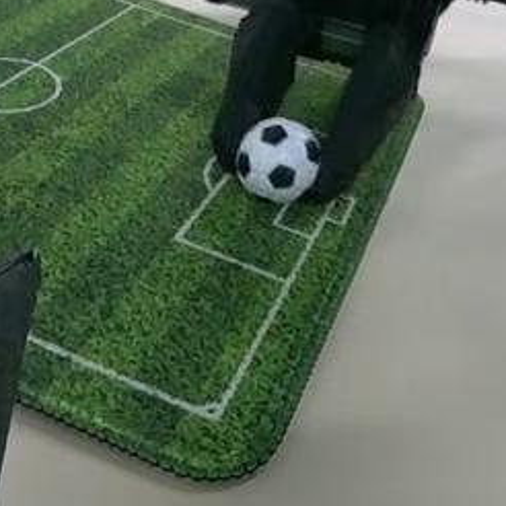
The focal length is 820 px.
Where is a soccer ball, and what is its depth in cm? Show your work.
Location: (280, 149)
Edges: (265, 199), (291, 120)
Size in pixels = √((291 − 265)² + (199 − 120)²) = 83 px
True size ≈ 2.2 cm
Depth = focal length × true size / size in pixels = 820 × 2.2 / 83 = 21.7 cm
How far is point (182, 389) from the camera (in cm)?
15.8
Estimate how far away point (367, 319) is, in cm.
19.0
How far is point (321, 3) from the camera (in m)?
0.26
